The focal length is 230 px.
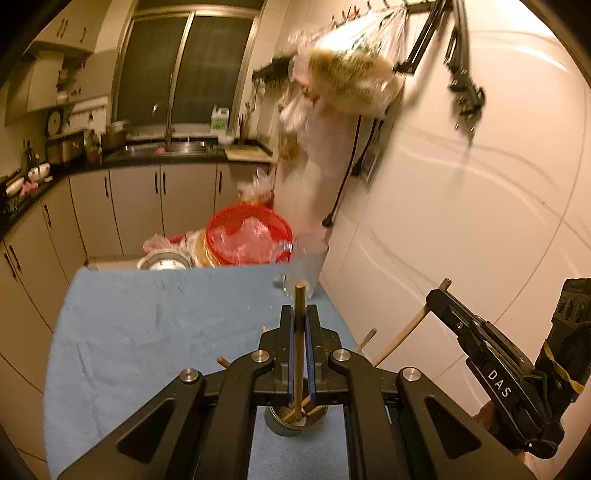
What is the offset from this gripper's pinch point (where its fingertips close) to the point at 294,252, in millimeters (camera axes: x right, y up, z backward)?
(-1, 37, -375)

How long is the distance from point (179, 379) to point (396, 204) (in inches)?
21.59

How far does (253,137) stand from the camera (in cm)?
166.2

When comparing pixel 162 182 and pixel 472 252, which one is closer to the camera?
pixel 472 252

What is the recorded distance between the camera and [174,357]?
0.353 m

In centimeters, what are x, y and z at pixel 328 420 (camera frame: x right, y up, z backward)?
(6.0, -30.0, -32.2)

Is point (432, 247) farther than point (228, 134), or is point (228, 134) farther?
point (228, 134)

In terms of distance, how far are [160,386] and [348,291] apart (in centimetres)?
58.4

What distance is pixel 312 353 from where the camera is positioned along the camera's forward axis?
0.268ft

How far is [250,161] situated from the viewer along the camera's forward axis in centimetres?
132.2

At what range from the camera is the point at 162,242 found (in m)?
0.844

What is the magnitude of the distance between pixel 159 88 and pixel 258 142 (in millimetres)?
1022

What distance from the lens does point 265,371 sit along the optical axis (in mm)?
75

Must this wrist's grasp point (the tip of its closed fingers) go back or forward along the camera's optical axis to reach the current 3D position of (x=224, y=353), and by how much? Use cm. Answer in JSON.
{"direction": "forward", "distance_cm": 26.4}

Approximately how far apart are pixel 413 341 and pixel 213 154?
1.410 metres

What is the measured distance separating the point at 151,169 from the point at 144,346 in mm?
1196

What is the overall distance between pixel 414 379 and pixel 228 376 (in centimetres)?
6.5

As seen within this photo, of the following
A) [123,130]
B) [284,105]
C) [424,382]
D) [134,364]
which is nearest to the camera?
[424,382]

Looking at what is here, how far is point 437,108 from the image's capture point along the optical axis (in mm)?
342

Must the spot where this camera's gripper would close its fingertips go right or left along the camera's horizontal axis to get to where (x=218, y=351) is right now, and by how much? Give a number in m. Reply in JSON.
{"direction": "left", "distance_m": 0.149}

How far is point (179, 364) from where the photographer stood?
34.5 centimetres

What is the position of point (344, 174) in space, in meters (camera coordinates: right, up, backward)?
(0.151, 0.242, -0.650)

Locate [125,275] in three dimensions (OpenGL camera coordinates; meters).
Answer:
(-0.441, -0.057, -0.468)

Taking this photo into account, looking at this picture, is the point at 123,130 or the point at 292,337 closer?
the point at 292,337

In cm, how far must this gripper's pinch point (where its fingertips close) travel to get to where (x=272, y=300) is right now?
42.3

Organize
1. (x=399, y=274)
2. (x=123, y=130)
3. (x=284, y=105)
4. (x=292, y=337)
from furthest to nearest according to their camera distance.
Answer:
(x=123, y=130)
(x=284, y=105)
(x=399, y=274)
(x=292, y=337)

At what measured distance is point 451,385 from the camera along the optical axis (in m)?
0.334
